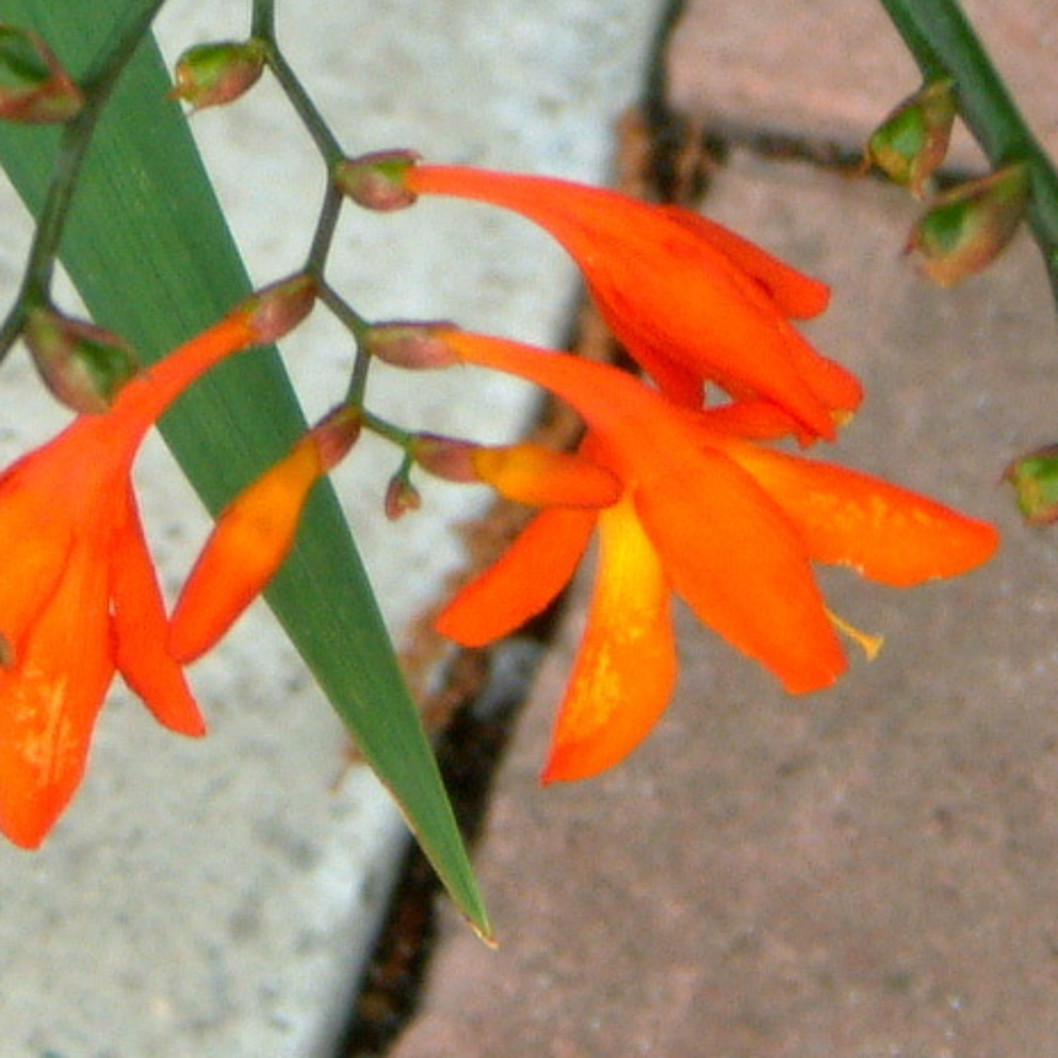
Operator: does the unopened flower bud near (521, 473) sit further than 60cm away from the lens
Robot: No.
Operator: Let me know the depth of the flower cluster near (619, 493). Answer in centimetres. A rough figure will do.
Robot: That's 24cm.
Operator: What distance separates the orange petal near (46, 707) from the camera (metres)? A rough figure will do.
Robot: Somewhere near 0.23m.
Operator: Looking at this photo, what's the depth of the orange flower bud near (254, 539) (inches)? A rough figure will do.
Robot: The camera is 9in from the orange flower bud near (254, 539).
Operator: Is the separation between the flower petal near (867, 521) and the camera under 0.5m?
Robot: Yes.
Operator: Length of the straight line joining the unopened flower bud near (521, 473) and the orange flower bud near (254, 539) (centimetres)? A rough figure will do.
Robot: Around 2cm, point to point.
